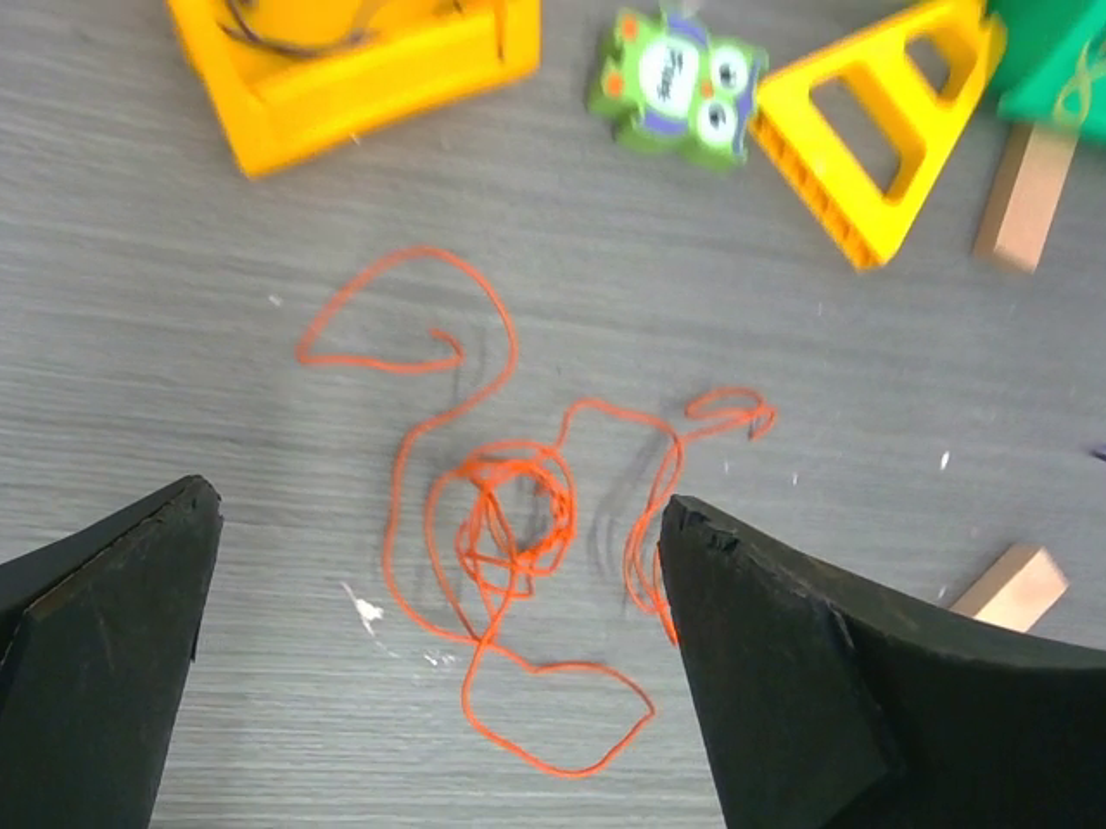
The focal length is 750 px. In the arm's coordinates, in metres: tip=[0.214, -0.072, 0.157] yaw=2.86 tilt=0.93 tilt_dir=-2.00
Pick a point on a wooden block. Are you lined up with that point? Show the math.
Wooden block: pixel (1030, 180)
Where the gripper would land if lowered straight down: (366, 480)
Gap right in the image ≈ 0.308 m
Gap up in the image ≈ 0.140 m
Image right, in the arm's axes = (cos(yaw), sin(yaw)) = (cos(2.86), sin(2.86)) = (-0.961, 0.278)
Image up, in the arm's axes = (-sin(yaw), cos(yaw)) = (-0.278, -0.961)
Move = gap right × image right + gap up × image up = 0.308 × (-0.961, 0.278) + 0.140 × (-0.278, -0.961) = (-0.335, -0.049) m
Goal = tip + move = (0.214, -0.072) + (-0.335, -0.049) = (-0.121, -0.121) m
Distance to move = √((-0.335)² + (-0.049)²) = 0.339 m
Lined up (within 0.02 m)? 0.339 ≥ 0.02, so no
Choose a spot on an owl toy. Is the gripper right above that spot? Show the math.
Owl toy: pixel (674, 90)
Where the gripper would land if lowered straight down: (366, 480)
Gap right in the image ≈ 0.122 m
Gap up in the image ≈ 0.160 m
Image right, in the arm's axes = (cos(yaw), sin(yaw)) = (cos(2.86), sin(2.86)) = (-0.961, 0.278)
Image up, in the arm's axes = (-sin(yaw), cos(yaw)) = (-0.278, -0.961)
Move = gap right × image right + gap up × image up = 0.122 × (-0.961, 0.278) + 0.160 × (-0.278, -0.961) = (-0.162, -0.120) m
Goal = tip + move = (0.214, -0.072) + (-0.162, -0.120) = (0.052, -0.192) m
Distance to move = √((-0.162)² + (-0.120)²) = 0.202 m
Lined up (within 0.02 m)? 0.202 ≥ 0.02, so no
